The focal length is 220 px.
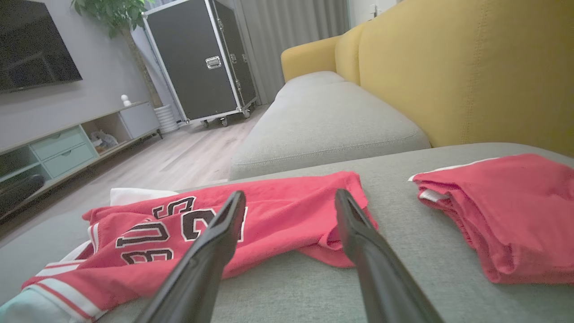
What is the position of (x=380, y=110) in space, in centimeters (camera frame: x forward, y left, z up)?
(69.1, -29.4, 21.7)

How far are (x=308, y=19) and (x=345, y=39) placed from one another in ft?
5.48

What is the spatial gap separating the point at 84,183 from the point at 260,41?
2.76 meters

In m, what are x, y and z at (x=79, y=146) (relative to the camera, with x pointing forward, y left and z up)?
(1.826, 1.773, 0.285)

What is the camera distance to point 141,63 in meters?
2.88

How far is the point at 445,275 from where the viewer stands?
17.3cm

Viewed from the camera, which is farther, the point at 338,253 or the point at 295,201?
the point at 295,201

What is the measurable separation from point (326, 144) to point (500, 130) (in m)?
0.37

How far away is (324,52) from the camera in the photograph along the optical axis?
7.783 feet

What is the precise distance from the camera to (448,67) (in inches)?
18.61

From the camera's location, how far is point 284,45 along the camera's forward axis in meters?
3.14

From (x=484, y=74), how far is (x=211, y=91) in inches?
98.98

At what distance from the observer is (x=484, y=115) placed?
0.45 meters

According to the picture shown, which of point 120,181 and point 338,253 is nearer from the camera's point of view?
point 338,253

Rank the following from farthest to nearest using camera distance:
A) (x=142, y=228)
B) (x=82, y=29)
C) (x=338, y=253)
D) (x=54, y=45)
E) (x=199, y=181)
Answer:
(x=82, y=29) > (x=54, y=45) > (x=199, y=181) > (x=142, y=228) > (x=338, y=253)

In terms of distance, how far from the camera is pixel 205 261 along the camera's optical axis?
6.9cm

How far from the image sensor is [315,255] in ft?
0.67

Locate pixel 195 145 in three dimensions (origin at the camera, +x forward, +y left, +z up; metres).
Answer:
(2.196, 0.911, 0.341)

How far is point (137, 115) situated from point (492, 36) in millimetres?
2989

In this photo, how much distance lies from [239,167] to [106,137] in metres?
2.42

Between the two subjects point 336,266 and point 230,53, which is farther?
point 230,53

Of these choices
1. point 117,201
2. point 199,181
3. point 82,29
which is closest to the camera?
point 117,201

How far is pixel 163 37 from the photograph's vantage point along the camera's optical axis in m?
2.21
